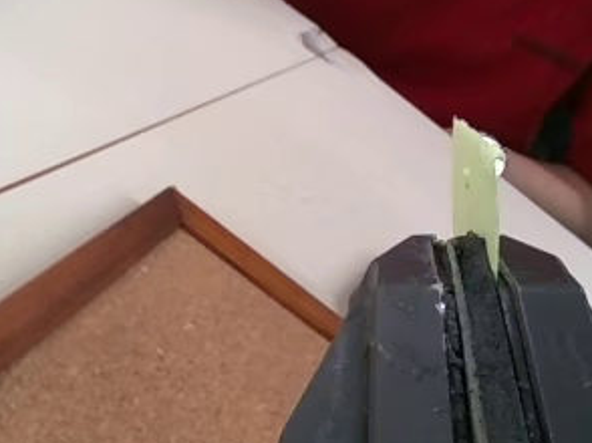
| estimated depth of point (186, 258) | 34.4 cm |
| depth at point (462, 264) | 8.4 cm |
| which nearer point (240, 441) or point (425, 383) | point (425, 383) |
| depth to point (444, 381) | 6.6 cm |
